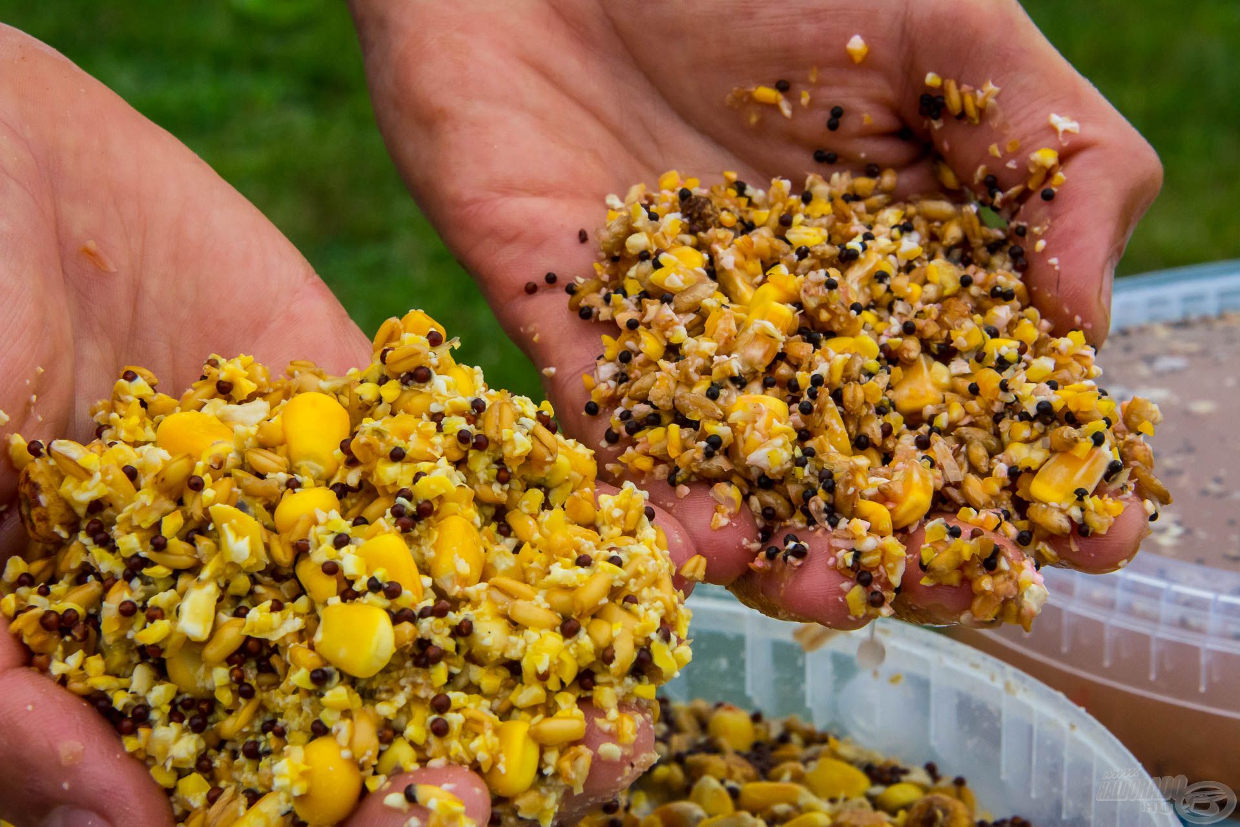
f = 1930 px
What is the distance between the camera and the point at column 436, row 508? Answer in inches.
11.8 in.

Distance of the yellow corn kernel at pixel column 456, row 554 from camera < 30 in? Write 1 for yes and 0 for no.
1

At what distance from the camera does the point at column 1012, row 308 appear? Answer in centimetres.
35.6 cm.

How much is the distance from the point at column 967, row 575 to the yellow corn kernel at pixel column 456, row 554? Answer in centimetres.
8.3 cm.

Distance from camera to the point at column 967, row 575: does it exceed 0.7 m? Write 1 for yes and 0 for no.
0

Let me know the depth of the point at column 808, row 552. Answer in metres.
0.319 m.

